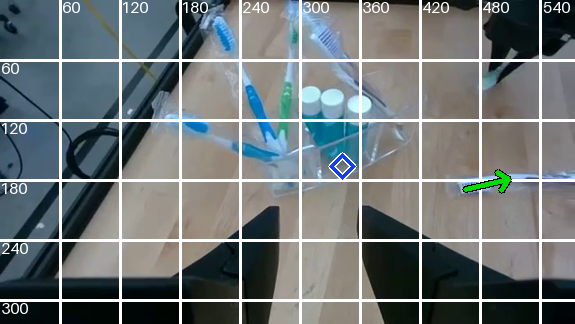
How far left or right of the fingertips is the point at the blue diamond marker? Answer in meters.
0.052 metres to the right
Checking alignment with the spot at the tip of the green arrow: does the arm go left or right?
right
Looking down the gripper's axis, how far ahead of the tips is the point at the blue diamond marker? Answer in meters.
roughly 0.233 metres
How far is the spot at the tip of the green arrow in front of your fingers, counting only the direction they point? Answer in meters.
roughly 0.193 metres
